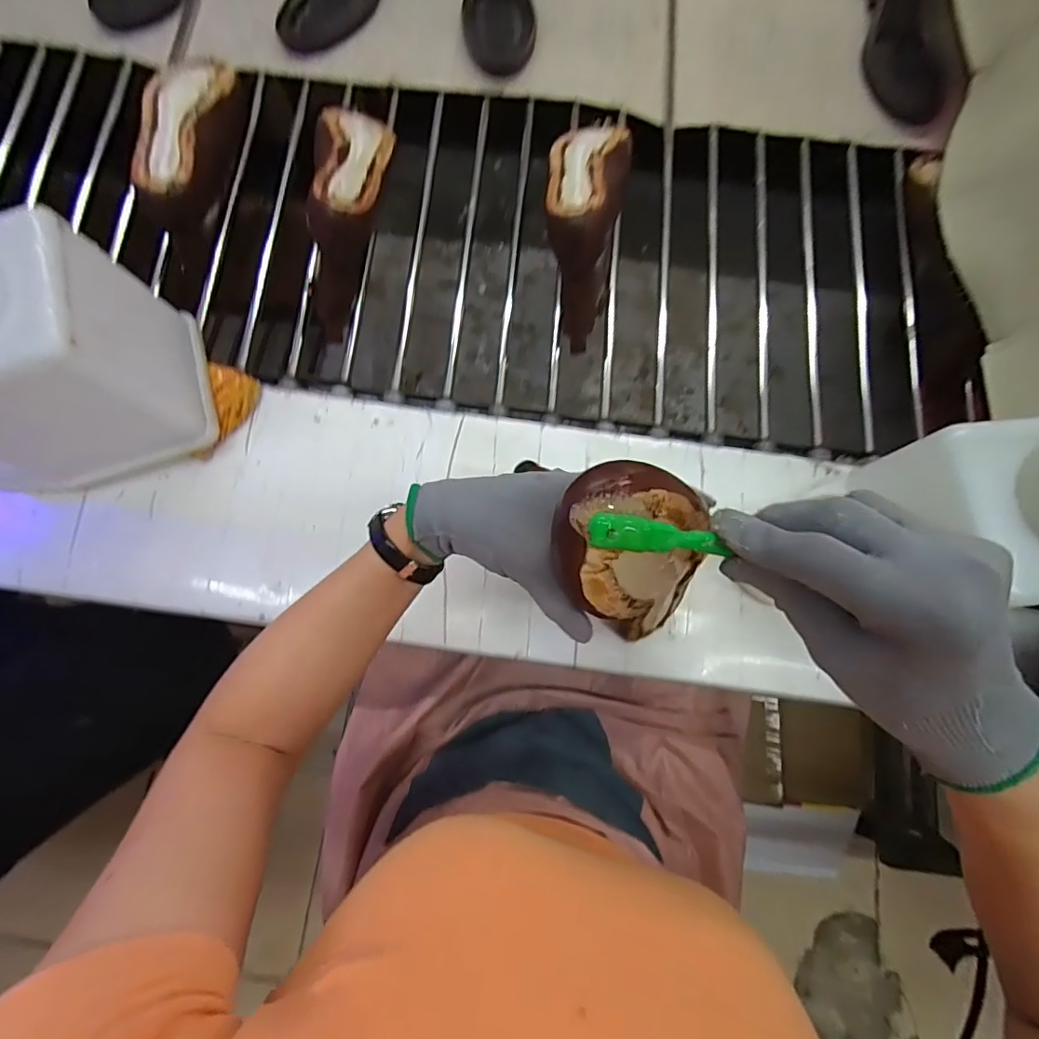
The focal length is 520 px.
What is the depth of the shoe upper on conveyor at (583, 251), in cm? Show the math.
Edge pixels: (616, 125), (572, 353)
True size ≈ 25.2 cm
Size in pixels = sqrt((616 - 572)^2 + (353 - 125)^2) = 232 px
Distance from the camera = focal length * true size / size in pixels = 520 * 25.2 / 232 = 56.5 cm
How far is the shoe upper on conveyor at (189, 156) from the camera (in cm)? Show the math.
Edge pixels: (203, 59), (174, 232)
True size ≈ 20.6 cm
Size in pixels = sqrt((203 - 174)^2 + (232 - 59)^2) = 175 px
Distance from the camera = focal length * true size / size in pixels = 520 * 20.6 / 175 = 61.2 cm
